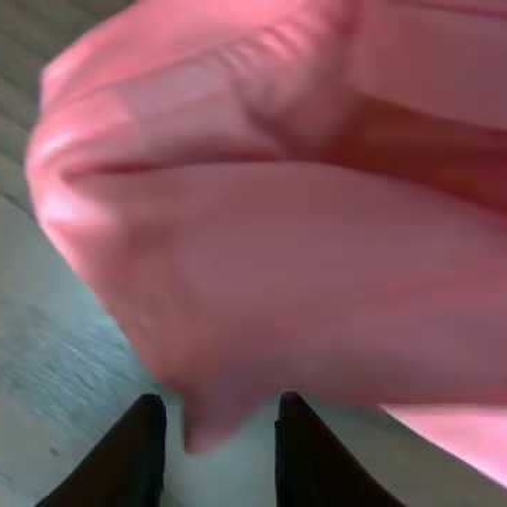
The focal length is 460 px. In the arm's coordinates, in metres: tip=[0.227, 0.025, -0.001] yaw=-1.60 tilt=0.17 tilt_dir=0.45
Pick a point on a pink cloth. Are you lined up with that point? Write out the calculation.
Pink cloth: pixel (342, 178)
Going straight down, the gripper lands at: (211, 378)
Gap right in the picture ≈ 0.026 m
Gap up in the picture ≈ 0.048 m
Picture right, in the arm's axes = (cos(yaw), sin(yaw)) = (cos(-1.60), sin(-1.60)) = (-0.029, -1.000)
Picture up, in the arm's axes = (-sin(yaw), cos(yaw)) = (1.000, -0.029)
Move = gap right × picture right + gap up × picture up = 0.026 × (-0.029, -1.000) + 0.048 × (1.000, -0.029) = (0.047, -0.027) m
Goal = tip + move = (0.227, 0.025) + (0.047, -0.027) = (0.274, -0.002) m
Distance to move = √(0.047² + (-0.027)²) = 0.054 m
Lined up (within 0.02 m)? 0.054 ≥ 0.02, so no
